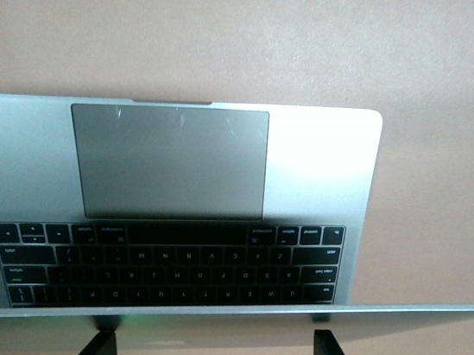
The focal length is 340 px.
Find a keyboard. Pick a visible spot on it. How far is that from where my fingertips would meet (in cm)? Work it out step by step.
Where the fingertips would meet: pixel (216, 337), depth ~ 16.4 cm
Keyboard: pixel (55, 263), depth ~ 26.5 cm
Ahead = object depth - fingertip depth = 26.5 - 16.4 = 10.1 cm
Right of the fingertips ~ -13.5 cm
Down from the fingertips ~ -2.0 cm
Distance = sqrt(ahead**2 + right**2 + down**2) = sqrt(10.1**2 + (-13.5)**2 + (-2.0)**2) = 17.0 cm
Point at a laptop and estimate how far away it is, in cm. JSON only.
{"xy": [174, 207], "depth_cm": 25.5}
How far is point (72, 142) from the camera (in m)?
0.23
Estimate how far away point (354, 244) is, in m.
0.28
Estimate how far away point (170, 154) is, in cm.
24.1
